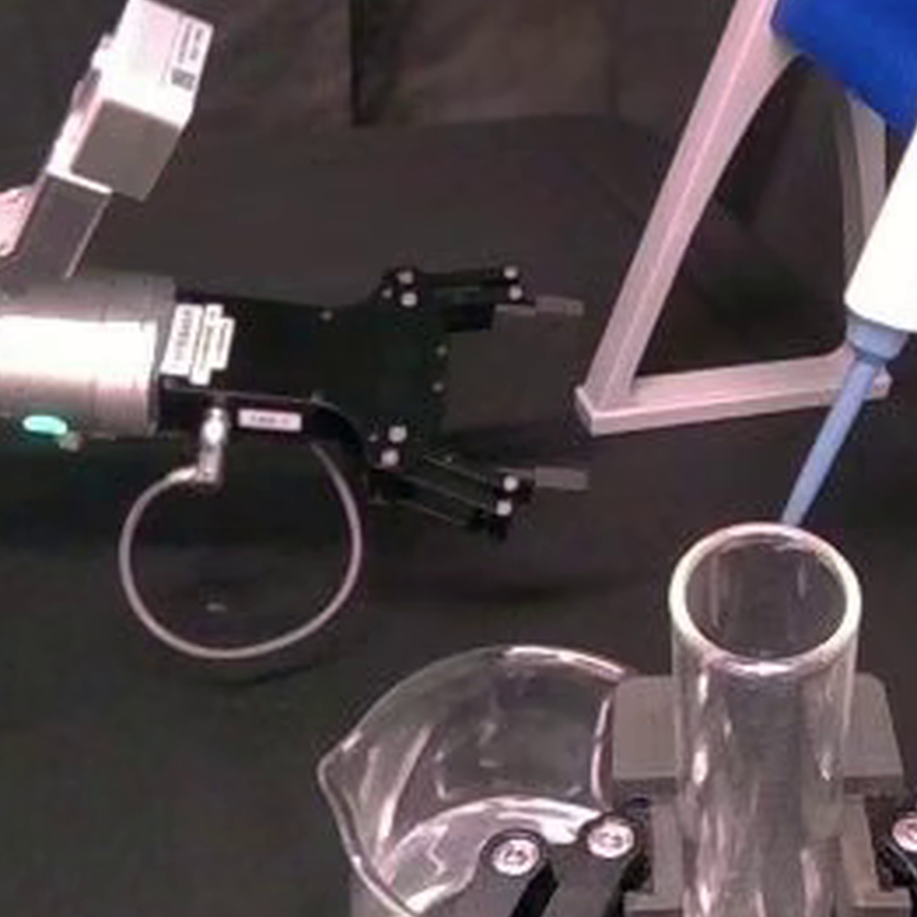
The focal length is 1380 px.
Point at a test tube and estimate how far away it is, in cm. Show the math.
Location: (761, 593)
Edges: (680, 763), (841, 763)
Apparent span = 841 - 680 = 161 px
Actual span: about 1.6 cm
Depth = focal length * actual span / apparent span = 1380 * 1.6 / 161 = 13.7 cm
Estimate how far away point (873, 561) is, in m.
0.60
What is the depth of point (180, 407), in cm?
46.7
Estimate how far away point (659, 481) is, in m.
0.63
